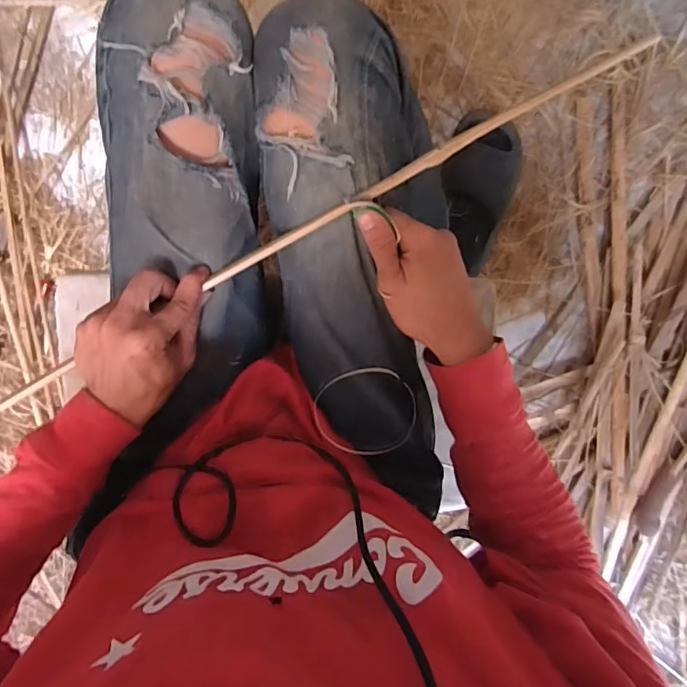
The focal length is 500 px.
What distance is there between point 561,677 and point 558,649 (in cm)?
2.0

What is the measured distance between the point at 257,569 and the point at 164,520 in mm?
106

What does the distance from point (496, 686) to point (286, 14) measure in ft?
1.563

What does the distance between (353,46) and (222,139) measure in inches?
4.90

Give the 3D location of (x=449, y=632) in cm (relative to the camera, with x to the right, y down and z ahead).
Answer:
(6.6, 17.8, 31.1)

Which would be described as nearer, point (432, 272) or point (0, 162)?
point (432, 272)

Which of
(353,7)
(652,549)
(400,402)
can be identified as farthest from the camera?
(652,549)

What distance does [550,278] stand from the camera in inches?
34.50

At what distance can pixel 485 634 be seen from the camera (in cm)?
31.6

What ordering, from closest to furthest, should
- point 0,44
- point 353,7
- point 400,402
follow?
1. point 353,7
2. point 400,402
3. point 0,44

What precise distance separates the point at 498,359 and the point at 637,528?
663mm

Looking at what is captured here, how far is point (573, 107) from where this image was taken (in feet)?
2.754

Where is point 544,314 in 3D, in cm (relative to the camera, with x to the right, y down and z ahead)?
(35.4, -5.1, 89.1)

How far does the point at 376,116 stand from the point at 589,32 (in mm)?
639

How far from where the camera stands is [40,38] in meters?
0.808

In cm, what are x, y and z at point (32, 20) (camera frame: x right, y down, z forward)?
(-49.5, -51.5, 80.4)

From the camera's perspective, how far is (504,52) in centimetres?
83.9

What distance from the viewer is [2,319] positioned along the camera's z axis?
83.2 centimetres

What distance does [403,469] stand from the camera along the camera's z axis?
0.512 metres

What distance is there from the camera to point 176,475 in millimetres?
457

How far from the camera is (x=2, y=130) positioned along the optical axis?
2.617ft

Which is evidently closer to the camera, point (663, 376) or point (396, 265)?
point (396, 265)
